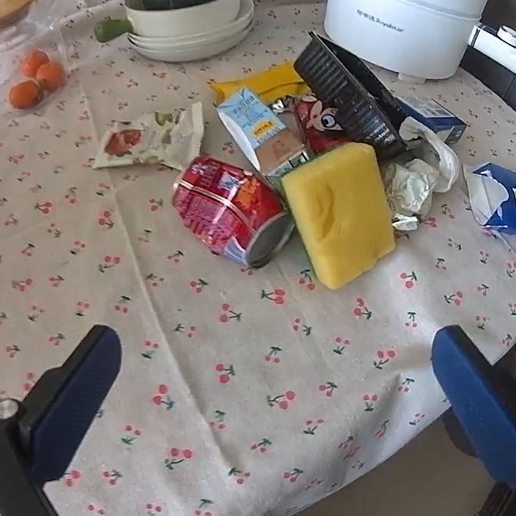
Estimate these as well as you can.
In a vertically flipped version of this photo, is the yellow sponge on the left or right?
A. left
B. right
B
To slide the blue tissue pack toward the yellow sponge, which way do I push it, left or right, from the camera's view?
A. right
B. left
B
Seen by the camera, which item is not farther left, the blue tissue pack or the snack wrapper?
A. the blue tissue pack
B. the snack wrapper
A
